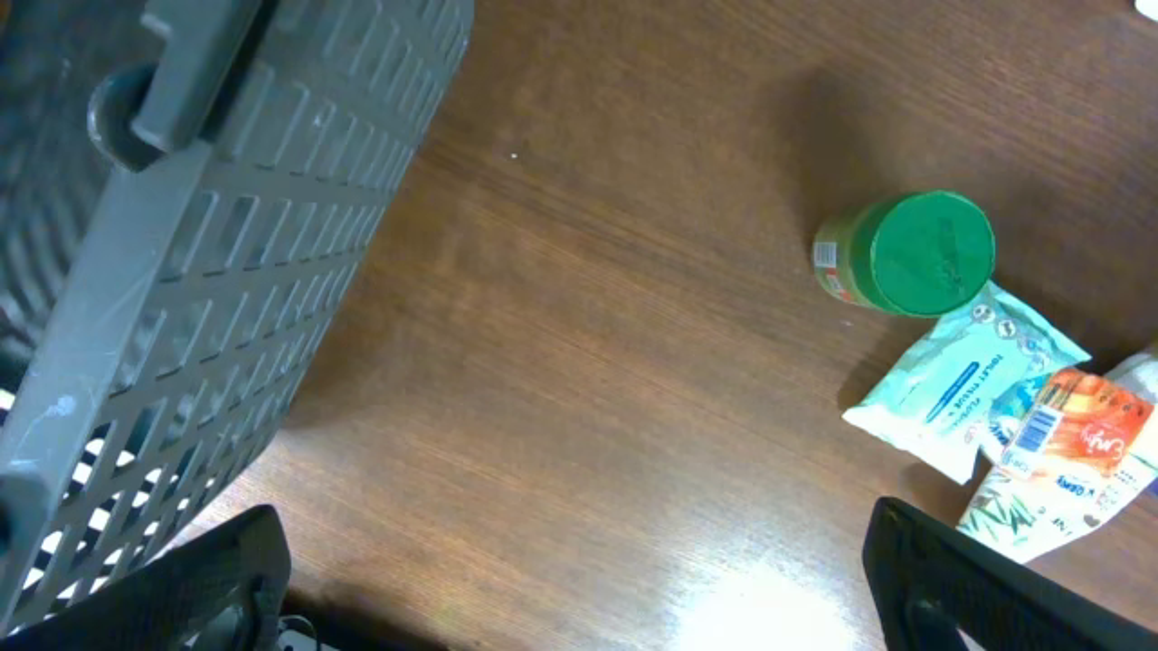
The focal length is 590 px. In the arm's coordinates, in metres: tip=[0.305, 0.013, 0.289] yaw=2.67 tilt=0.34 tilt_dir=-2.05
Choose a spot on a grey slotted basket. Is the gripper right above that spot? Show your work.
Grey slotted basket: pixel (230, 232)
Going straight down, the gripper lands at: (579, 327)
Offset right in the picture ≈ -0.105 m
Offset up in the picture ≈ 0.052 m
Picture right, in the arm's axes = (cos(yaw), sin(yaw)) = (cos(2.67), sin(2.67)) = (-0.891, 0.454)
Picture up, in the arm's axes = (-sin(yaw), cos(yaw)) = (-0.454, -0.891)
Move = offset right × picture right + offset up × picture up = -0.105 × (-0.891, 0.454) + 0.052 × (-0.454, -0.891) = (0.070, -0.094) m
Target = tip + move = (0.305, 0.013) + (0.070, -0.094) = (0.375, -0.081) m
Length of the move = √(0.070² + (-0.094)²) = 0.117 m
Lined up (within 0.02 m)? 0.117 ≥ 0.02, so no
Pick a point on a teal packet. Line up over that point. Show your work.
Teal packet: pixel (990, 346)
Going straight down, the gripper lands at: (579, 327)
Offset right in the picture ≈ 0.245 m
Offset up in the picture ≈ -0.004 m
Picture right, in the arm's axes = (cos(yaw), sin(yaw)) = (cos(2.67), sin(2.67)) = (-0.891, 0.454)
Picture up, in the arm's axes = (-sin(yaw), cos(yaw)) = (-0.454, -0.891)
Move = offset right × picture right + offset up × picture up = 0.245 × (-0.891, 0.454) + (-0.004) × (-0.454, -0.891) = (-0.216, 0.115) m
Target = tip + move = (0.305, 0.013) + (-0.216, 0.115) = (0.089, 0.128) m
Length of the move = √((-0.216)² + 0.115²) = 0.245 m
Lined up already (within 0.02 m)? 0.245 ≥ 0.02, so no
